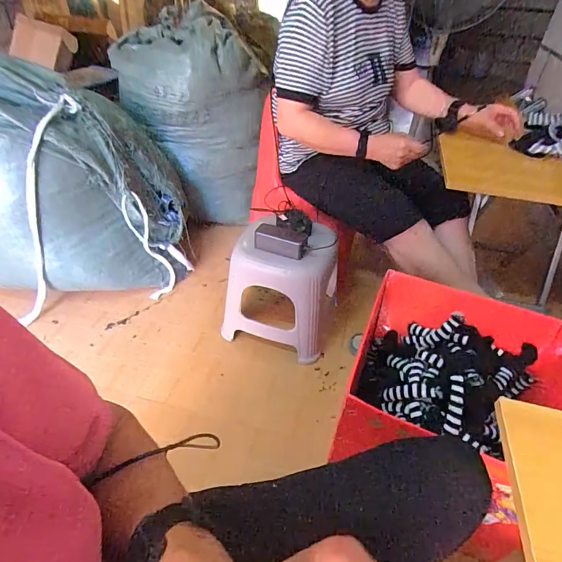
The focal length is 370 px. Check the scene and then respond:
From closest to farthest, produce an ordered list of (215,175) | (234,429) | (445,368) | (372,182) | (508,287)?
1. (445,368)
2. (234,429)
3. (372,182)
4. (508,287)
5. (215,175)

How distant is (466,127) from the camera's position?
109.1 centimetres

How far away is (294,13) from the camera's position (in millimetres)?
1015

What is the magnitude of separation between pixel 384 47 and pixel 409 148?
443mm

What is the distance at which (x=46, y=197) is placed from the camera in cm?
107.7

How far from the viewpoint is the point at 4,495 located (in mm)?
179

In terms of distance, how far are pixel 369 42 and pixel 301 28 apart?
22.5 cm

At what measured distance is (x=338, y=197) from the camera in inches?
47.84

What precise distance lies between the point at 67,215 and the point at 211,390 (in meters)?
0.673

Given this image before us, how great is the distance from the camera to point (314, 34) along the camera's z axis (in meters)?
1.097

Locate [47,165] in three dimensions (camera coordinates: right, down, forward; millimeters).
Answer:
(-654, -322, 1044)

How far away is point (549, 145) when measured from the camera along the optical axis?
106.3 centimetres

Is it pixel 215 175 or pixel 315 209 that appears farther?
pixel 215 175

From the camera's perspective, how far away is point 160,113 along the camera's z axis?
57.89 inches

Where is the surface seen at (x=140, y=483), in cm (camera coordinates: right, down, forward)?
(-9.9, 14.3, 26.3)

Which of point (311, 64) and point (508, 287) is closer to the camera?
point (311, 64)

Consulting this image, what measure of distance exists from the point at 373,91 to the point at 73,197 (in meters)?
0.993

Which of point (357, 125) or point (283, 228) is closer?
point (283, 228)

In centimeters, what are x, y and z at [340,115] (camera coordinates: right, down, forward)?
(17.8, -49.7, 111.8)

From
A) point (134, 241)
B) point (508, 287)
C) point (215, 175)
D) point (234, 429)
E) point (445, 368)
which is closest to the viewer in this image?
point (445, 368)

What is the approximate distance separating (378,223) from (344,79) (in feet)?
1.596

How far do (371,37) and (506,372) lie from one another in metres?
1.028

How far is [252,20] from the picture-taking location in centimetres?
190.8
